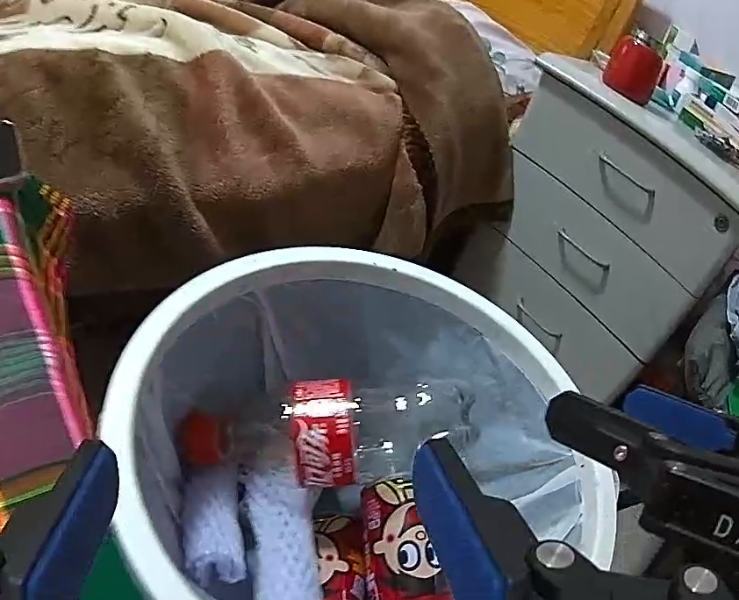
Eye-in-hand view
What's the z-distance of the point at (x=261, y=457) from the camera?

29.1 cm

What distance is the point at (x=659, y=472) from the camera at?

12.8 cm

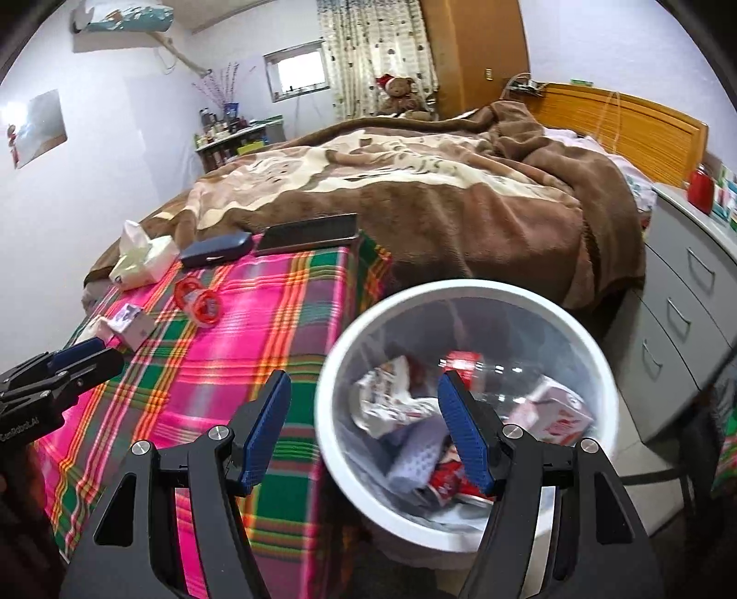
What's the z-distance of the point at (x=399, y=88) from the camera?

189.9 cm

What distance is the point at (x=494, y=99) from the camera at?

136.4 cm

